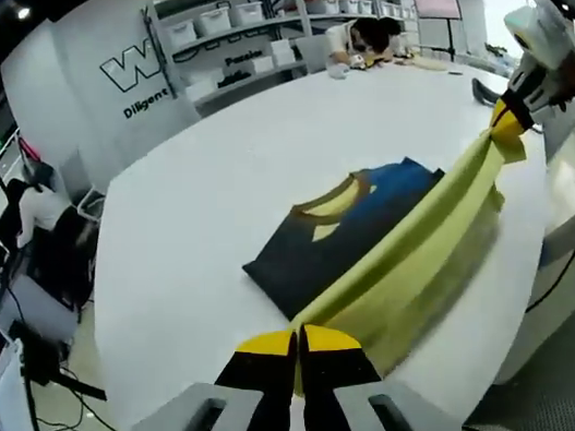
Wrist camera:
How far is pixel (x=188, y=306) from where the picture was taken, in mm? 274mm
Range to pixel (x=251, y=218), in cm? 36.6cm
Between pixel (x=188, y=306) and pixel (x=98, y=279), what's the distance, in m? 0.286m
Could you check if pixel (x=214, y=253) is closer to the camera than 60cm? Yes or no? yes
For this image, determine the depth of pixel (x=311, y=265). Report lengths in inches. 10.7in
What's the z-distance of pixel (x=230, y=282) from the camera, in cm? 28.7cm
